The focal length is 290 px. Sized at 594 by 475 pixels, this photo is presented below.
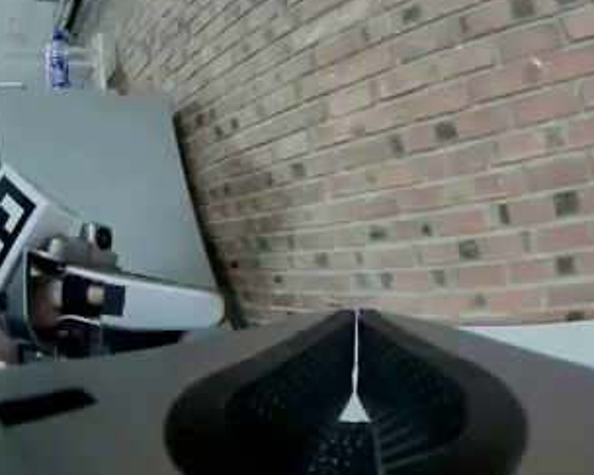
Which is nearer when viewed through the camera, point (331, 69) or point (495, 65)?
point (495, 65)

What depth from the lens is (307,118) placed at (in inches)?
25.27

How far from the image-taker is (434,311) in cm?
61.0

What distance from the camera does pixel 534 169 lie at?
389 mm

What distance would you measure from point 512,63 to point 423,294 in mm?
498

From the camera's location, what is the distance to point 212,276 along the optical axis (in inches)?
38.09

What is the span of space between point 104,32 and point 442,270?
1922 mm

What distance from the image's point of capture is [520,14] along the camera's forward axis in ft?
0.990

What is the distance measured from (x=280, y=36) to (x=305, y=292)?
67.2 cm

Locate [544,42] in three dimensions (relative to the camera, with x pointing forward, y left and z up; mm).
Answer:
(298, -394, 303)

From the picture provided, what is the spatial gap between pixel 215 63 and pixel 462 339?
92.5cm

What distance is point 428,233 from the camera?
55.7 cm

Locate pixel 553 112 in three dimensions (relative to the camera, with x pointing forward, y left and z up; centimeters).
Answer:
(33.4, -41.6, 18.8)

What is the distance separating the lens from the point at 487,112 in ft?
1.325

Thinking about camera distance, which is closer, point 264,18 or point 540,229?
point 540,229

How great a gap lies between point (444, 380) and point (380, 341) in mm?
32

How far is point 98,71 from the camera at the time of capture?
1.157 m

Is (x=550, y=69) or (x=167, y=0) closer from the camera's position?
(x=550, y=69)

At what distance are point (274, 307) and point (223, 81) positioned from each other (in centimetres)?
69.5

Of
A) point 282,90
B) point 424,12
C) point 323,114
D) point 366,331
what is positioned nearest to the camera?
point 366,331

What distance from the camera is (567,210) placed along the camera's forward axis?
1.229ft

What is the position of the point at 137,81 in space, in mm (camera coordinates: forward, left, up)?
(1109, 709, 619)

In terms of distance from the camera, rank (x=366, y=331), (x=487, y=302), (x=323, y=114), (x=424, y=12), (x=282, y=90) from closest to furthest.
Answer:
(x=366, y=331) < (x=424, y=12) < (x=487, y=302) < (x=323, y=114) < (x=282, y=90)
